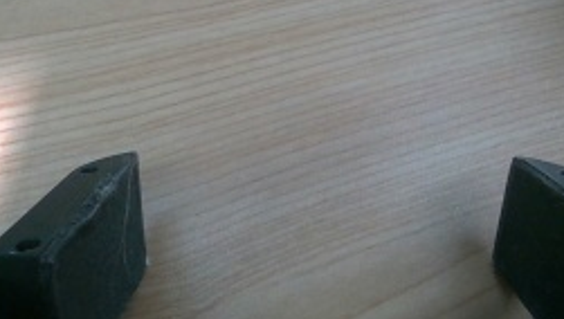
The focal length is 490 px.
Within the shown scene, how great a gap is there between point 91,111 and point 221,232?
0.152ft

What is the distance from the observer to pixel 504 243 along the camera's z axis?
3.79 inches

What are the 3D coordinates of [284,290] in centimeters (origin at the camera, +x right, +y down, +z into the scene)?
(0.0, 2.7, 10.0)

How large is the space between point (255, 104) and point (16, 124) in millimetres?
58

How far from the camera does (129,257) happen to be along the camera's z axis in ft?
0.272

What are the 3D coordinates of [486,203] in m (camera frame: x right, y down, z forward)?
(0.046, 0.010, 0.110)

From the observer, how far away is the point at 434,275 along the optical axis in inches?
3.99

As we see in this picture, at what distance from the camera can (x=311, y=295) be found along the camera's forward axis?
99mm

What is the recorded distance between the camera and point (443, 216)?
10.8 centimetres

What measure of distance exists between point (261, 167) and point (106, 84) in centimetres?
4.6

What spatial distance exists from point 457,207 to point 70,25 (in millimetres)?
110

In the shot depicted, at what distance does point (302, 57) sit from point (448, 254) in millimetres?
61

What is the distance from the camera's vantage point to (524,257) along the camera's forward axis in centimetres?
8.4

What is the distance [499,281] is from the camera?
3.97 inches

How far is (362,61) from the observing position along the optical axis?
0.128 meters

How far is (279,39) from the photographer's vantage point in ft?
0.432

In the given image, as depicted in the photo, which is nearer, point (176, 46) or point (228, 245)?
point (228, 245)

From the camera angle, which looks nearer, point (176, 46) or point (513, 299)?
point (513, 299)

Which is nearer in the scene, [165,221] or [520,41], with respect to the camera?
[165,221]

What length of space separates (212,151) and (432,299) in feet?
0.191

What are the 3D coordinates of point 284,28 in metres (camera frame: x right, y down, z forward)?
(0.001, -0.036, 0.133)
